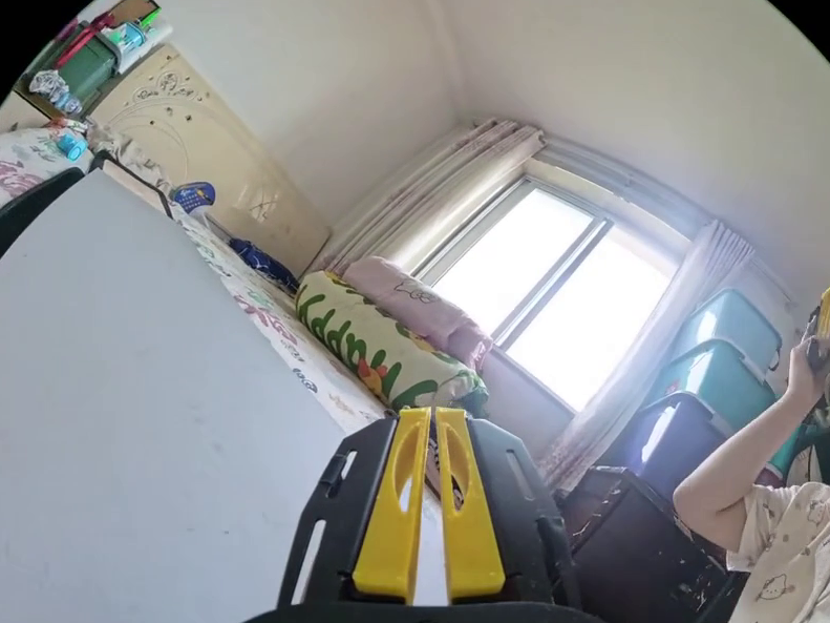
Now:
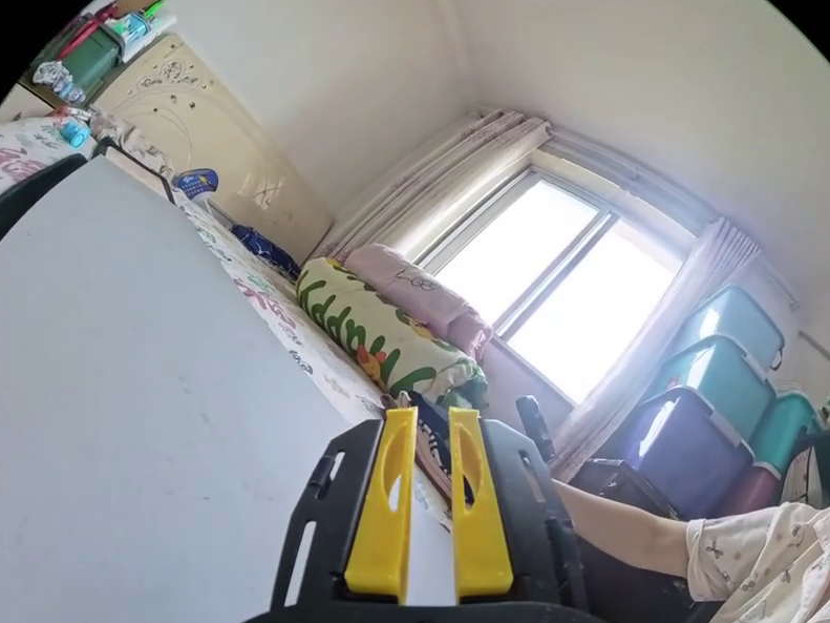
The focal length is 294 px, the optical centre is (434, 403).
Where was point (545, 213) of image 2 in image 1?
[540, 221]
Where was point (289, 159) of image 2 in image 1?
[285, 172]
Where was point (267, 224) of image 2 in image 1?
[264, 237]
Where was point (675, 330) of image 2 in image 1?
[673, 335]
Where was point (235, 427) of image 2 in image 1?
[248, 455]
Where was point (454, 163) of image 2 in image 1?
[449, 174]
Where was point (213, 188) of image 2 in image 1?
[210, 202]
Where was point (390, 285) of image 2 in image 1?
[389, 298]
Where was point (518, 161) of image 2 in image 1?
[513, 170]
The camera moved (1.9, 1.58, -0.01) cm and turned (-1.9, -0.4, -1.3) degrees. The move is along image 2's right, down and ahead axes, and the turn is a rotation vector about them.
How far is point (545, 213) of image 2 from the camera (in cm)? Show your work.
In image 1: (540, 221)
Lens distortion: too large to triangulate
Depth ≈ 260.2 cm
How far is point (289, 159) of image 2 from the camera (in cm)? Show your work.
In image 1: (285, 172)
Lens distortion: too large to triangulate
Depth ≈ 198.6 cm
